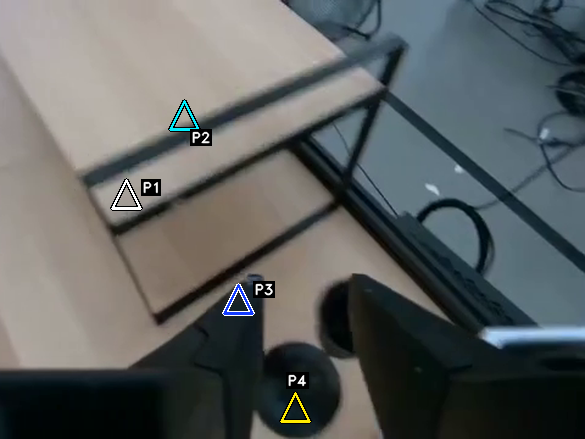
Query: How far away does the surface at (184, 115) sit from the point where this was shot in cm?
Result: Looking through the camera, the surface at (184, 115) is about 23.2 cm away.
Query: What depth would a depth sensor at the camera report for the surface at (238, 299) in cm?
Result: The range from the camera to the surface at (238, 299) is 8.5 cm.
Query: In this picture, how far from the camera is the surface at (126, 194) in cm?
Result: The distance between the lens and the surface at (126, 194) is 19.7 cm.
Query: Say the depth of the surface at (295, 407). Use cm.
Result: From where the picture was taken, the surface at (295, 407) is about 29.0 cm away.
